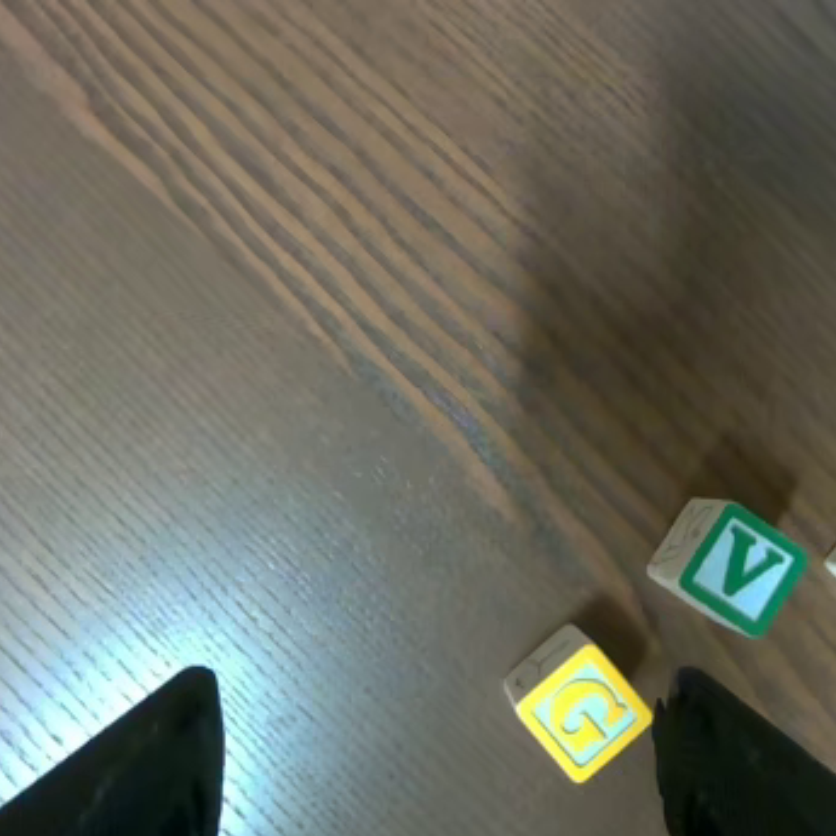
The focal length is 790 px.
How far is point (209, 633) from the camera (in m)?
0.252
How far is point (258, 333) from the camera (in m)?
0.257
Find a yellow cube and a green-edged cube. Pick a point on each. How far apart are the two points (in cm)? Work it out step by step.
Yellow cube: pixel (582, 711), depth: about 22.6 cm
Green-edged cube: pixel (728, 560), depth: about 23.0 cm
Gap in the image plane: about 6.1 cm
Depth gap = 23.0 - 22.6 = 0.4 cm
Straight-line distance = sqrt(gap in the image plane^2 + depth gap^2) = sqrt(6.1^2 + 0.4^2) = 6.1 cm
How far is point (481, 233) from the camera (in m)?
0.262
